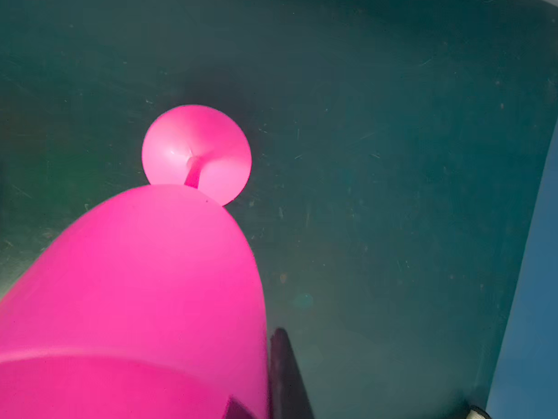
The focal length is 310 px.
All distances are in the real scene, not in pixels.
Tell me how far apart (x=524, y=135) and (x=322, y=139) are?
21.7 centimetres

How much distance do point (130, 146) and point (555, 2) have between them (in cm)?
35.4

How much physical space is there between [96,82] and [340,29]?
199 millimetres

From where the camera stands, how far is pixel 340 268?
0.293m

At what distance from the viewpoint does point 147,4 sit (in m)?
0.210

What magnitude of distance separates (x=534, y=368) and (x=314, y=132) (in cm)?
36.3

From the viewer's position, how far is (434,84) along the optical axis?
285 mm

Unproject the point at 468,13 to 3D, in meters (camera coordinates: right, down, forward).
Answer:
(0.175, -0.170, 0.280)

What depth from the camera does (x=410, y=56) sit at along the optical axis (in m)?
0.274

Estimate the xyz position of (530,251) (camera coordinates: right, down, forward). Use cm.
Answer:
(29.3, 4.4, 38.7)

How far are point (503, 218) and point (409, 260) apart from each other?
112 millimetres

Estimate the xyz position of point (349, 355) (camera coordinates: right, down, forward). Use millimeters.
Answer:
(66, 127, 312)

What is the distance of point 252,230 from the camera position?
0.264 metres

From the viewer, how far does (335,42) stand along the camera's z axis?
253 mm

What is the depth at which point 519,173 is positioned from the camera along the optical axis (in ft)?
1.078

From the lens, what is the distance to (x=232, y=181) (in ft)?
0.690

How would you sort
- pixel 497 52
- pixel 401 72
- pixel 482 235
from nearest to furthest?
pixel 401 72, pixel 497 52, pixel 482 235

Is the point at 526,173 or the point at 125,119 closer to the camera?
the point at 125,119

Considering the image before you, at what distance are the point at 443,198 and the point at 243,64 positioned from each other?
8.77 inches

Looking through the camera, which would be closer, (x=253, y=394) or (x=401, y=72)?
(x=253, y=394)

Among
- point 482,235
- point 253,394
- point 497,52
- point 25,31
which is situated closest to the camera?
point 253,394

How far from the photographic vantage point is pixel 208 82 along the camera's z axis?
0.232 metres

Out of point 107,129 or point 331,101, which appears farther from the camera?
point 331,101
